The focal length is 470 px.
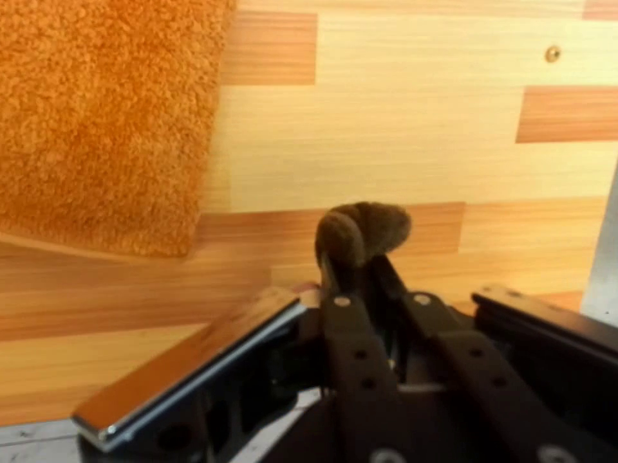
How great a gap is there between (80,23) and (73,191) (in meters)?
0.068

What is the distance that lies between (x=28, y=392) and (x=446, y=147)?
24.1cm

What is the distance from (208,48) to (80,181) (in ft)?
0.257

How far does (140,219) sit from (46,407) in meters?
0.111

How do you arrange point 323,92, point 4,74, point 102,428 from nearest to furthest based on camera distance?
point 102,428 → point 4,74 → point 323,92

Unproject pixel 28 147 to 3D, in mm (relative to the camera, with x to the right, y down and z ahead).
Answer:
(-116, -35, 189)

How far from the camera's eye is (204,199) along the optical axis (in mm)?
218

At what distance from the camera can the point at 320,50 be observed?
21.3cm

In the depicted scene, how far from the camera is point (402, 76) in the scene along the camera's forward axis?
0.738 feet

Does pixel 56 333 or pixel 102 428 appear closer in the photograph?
pixel 102 428

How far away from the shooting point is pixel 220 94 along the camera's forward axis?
205mm

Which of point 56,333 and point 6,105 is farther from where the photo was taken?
point 56,333

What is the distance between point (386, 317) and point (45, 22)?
0.546 feet

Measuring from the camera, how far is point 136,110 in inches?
7.69

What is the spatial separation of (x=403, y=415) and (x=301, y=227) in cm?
16.2

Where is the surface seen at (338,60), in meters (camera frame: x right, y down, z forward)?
(0.013, -0.078, 0.216)

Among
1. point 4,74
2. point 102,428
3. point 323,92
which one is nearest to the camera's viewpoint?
point 102,428

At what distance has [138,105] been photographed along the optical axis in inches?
7.67

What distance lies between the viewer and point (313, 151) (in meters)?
0.226

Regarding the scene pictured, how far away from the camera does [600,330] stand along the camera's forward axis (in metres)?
0.114

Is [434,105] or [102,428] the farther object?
[434,105]

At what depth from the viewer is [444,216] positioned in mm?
253

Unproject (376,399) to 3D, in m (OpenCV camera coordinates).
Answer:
(0.012, 0.029, 0.083)
